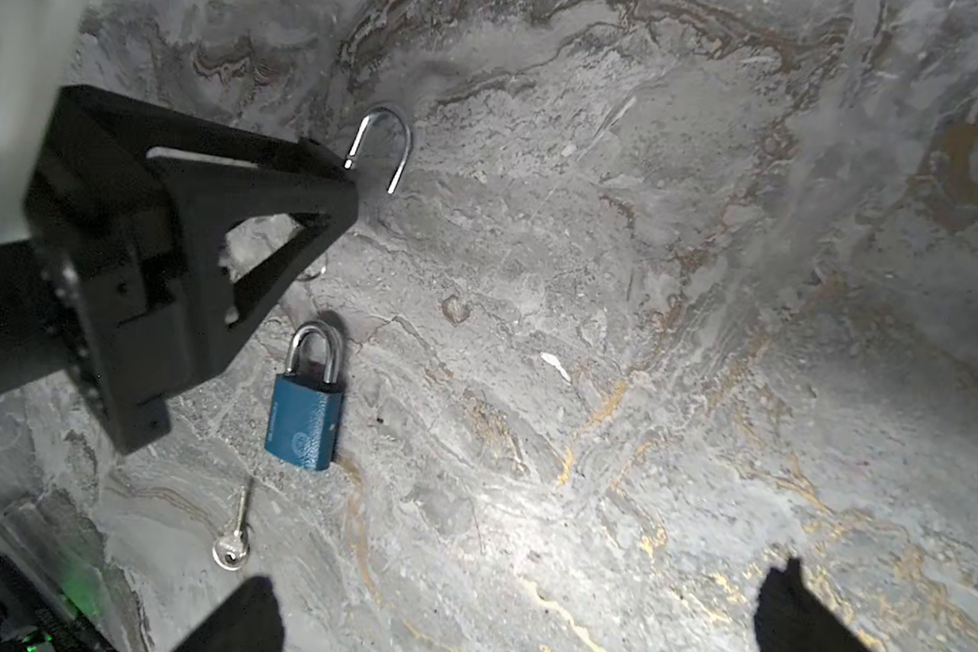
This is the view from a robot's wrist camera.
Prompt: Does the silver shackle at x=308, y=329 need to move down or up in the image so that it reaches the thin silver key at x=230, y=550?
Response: down

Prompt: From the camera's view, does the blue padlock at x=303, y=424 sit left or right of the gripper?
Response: left

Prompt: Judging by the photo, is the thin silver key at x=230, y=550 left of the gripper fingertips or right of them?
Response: left

